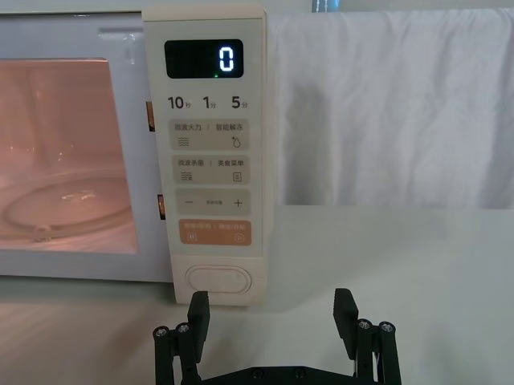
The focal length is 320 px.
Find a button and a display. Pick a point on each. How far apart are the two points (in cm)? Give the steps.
Button: at (233, 280), depth ~ 27.5 cm
Display: at (191, 59), depth ~ 21.1 cm
Gap in the image plane ~ 16.7 cm
Depth gap = 27.5 - 21.1 = 6.4 cm
Total distance = sqrt(gap in the image plane**2 + depth gap**2) = sqrt(16.7**2 + 6.4**2) = 17.9 cm
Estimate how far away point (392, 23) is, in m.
0.505
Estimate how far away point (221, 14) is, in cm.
20.1
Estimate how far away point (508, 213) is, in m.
0.500
